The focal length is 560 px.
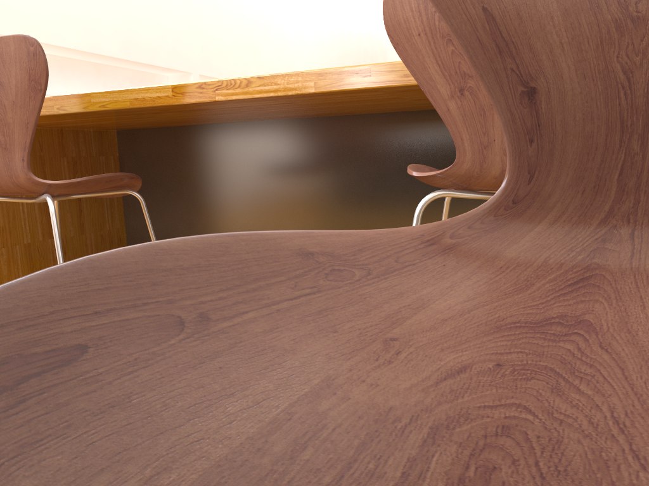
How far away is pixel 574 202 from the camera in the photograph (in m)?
0.25

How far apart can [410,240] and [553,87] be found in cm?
9

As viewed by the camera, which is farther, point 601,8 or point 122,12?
point 122,12

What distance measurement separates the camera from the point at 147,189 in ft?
7.48

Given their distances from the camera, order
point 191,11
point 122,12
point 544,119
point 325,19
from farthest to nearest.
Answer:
point 325,19 → point 191,11 → point 122,12 → point 544,119

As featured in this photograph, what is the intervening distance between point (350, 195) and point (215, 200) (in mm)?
551

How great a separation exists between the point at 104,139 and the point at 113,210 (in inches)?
11.2

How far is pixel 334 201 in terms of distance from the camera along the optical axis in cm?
199

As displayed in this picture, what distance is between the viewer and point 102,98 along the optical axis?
1399 millimetres

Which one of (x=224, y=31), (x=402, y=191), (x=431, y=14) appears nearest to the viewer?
(x=431, y=14)

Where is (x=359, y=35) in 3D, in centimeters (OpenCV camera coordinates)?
(48, -286, 773)

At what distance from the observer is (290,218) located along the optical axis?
6.78 ft

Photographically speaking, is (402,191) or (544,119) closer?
(544,119)

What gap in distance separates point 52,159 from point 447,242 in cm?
204

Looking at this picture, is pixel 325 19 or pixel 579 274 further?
pixel 325 19

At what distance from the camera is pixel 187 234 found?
88.4 inches

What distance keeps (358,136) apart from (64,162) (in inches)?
42.3

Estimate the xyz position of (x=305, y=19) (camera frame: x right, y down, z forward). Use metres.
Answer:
(-0.20, -2.39, 6.02)

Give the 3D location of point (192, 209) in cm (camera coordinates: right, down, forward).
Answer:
(-52, -13, 222)

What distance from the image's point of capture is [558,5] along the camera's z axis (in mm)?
247

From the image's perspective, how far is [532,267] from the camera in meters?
0.24

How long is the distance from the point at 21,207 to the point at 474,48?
196 cm

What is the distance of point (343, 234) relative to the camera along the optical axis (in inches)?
10.0
